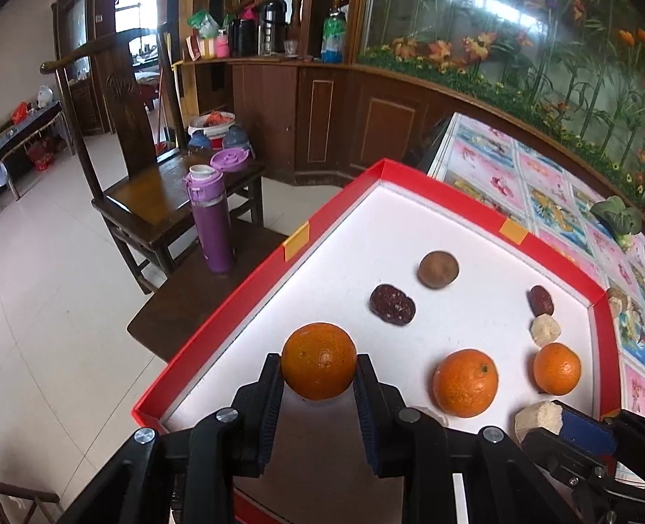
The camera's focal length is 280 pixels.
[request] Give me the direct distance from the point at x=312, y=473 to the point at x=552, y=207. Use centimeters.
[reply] 49.0 centimeters
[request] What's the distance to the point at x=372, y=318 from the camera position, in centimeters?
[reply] 15.7 centimeters
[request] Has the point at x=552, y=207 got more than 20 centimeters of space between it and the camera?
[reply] Yes
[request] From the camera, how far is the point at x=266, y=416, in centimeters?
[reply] 7.7 centimeters
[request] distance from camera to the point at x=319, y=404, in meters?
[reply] 0.121 meters
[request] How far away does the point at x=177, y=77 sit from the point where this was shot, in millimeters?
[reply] 1367 millimeters
